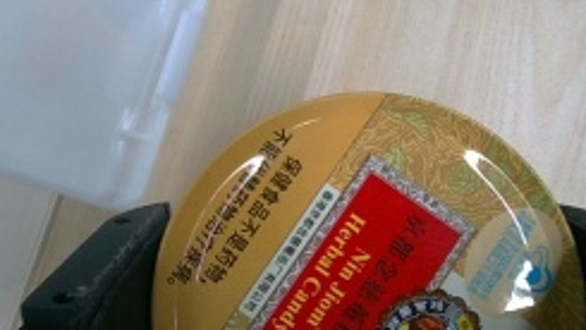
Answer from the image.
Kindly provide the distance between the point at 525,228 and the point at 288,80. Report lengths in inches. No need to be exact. 4 inches.
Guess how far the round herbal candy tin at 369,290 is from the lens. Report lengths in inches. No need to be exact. 3 inches.
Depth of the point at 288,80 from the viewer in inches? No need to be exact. 7 inches.
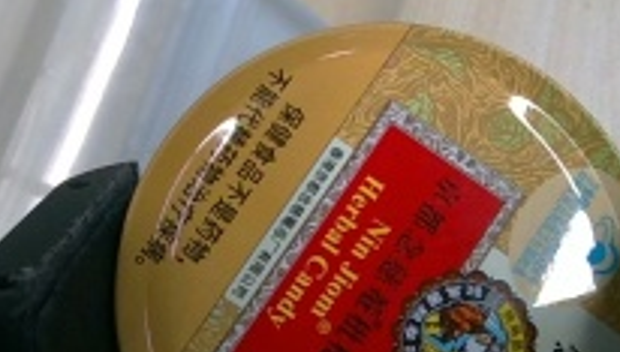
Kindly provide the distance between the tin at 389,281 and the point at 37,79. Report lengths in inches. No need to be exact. 8 inches.
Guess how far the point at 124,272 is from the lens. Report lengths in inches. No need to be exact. 3 inches.
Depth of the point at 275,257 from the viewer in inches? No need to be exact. 3 inches.
